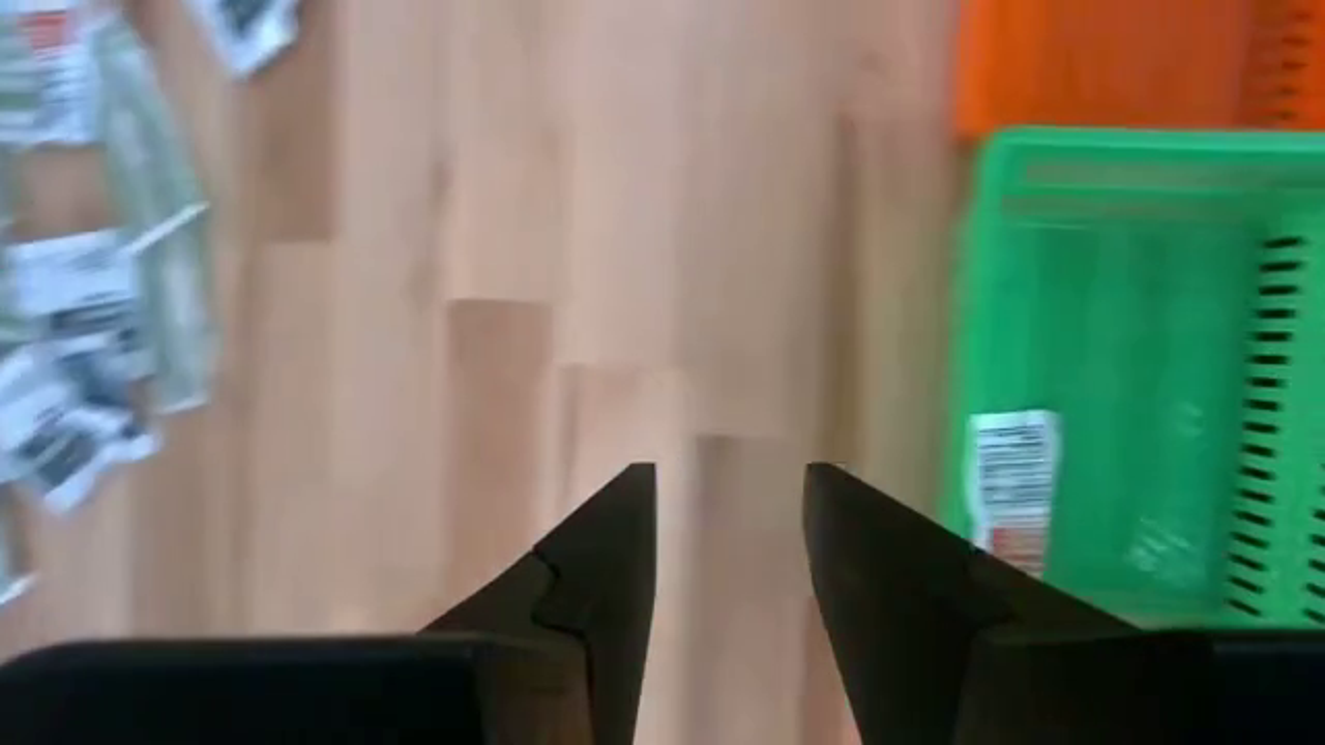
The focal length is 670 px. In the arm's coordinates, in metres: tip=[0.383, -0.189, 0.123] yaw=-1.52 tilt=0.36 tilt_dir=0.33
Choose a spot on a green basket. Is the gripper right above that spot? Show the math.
Green basket: pixel (1143, 278)
Going straight down, the gripper lands at: (742, 420)
Offset right in the picture ~ 0.130 m
Offset up in the picture ~ 0.048 m
Picture right, in the arm's axes = (cos(yaw), sin(yaw)) = (cos(-1.52), sin(-1.52)) = (0.051, -0.999)
Picture up, in the arm's axes = (-sin(yaw), cos(yaw)) = (0.999, 0.051)
Move = offset right * picture right + offset up * picture up = 0.130 * (0.051, -0.999) + 0.048 * (0.999, 0.051) = (0.055, -0.127) m
New position = tip + move = (0.383, -0.189) + (0.055, -0.127) = (0.438, -0.316) m
Length of the move = sqrt(0.055**2 + (-0.127)**2) = 0.138 m
Lined up (within 0.02 m)? 0.138 >= 0.02, so no
